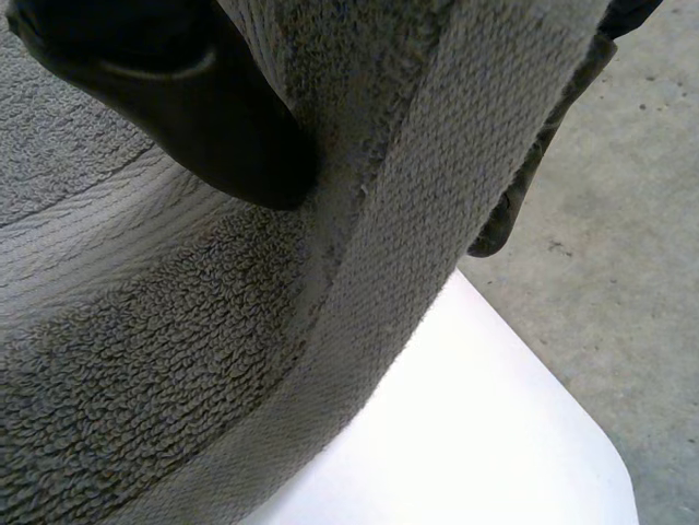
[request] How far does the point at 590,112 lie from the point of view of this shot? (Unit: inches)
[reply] About 18.1 in.
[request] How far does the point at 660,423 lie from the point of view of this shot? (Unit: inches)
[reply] About 18.9 in.
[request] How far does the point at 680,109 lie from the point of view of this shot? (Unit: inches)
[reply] About 16.7 in.
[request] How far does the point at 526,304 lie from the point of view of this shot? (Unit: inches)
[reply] About 20.7 in.
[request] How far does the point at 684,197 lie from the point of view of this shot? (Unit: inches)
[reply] About 17.2 in.
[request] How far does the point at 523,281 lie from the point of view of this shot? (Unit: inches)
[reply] About 20.6 in.
